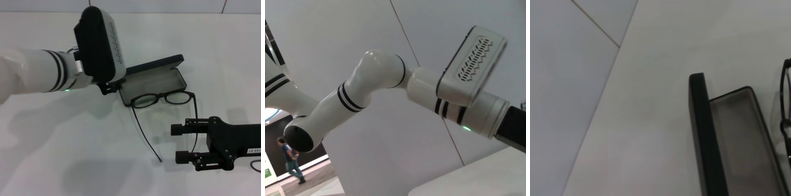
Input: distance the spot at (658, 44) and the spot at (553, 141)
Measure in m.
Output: 0.238
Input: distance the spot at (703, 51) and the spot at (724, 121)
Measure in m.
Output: 0.125
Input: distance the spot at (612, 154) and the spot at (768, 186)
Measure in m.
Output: 0.223
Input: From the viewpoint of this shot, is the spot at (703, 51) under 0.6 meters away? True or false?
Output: True
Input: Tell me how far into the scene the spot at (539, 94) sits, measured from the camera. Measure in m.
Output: 0.375
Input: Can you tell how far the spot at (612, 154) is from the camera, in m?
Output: 0.380
